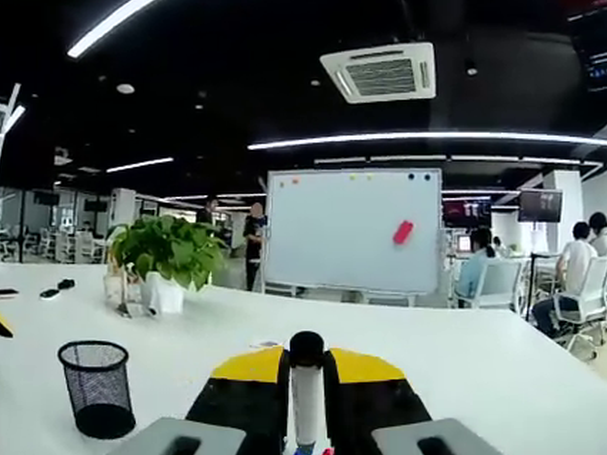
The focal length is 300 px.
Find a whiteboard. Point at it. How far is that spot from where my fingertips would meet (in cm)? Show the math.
Where the fingertips would meet: pixel (320, 336), depth ≈ 12.8 cm
Whiteboard: pixel (334, 218), depth ≈ 149.7 cm
Forward = object depth - fingertip depth = 149.7 - 12.8 = 136.9 cm
Right of the fingertips ≈ 18.4 cm
Down from the fingertips ≈ -3.0 cm
Distance = √(forward² + right² + down²) = √(136.9² + 18.4² + (-3.0)²) = 138.2 cm
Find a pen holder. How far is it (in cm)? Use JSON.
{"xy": [103, 375], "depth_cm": 22.9}
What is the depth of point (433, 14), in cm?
182.6
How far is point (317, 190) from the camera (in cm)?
154.9
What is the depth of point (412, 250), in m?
1.325
